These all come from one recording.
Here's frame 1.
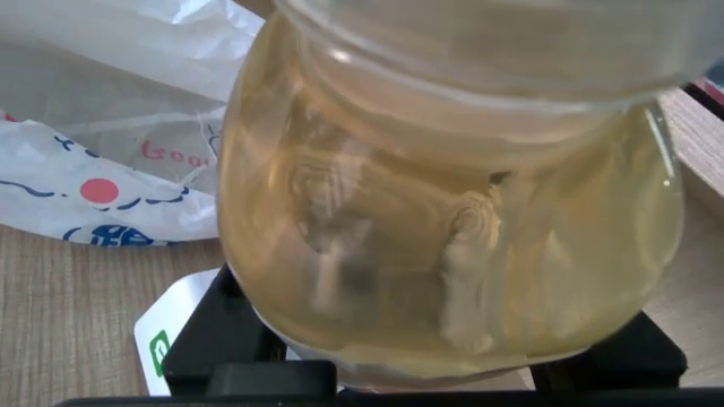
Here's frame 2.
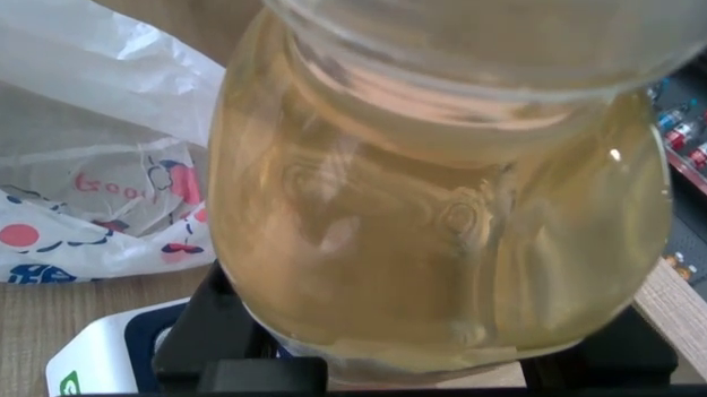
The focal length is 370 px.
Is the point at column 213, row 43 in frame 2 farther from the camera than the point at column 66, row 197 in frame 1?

Yes.

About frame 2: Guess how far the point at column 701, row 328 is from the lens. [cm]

29.0 centimetres.

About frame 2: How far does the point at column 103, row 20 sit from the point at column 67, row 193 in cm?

15.2 centimetres.

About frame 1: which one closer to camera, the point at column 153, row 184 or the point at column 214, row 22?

The point at column 153, row 184.

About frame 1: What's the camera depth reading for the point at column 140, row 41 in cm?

29.1 centimetres.

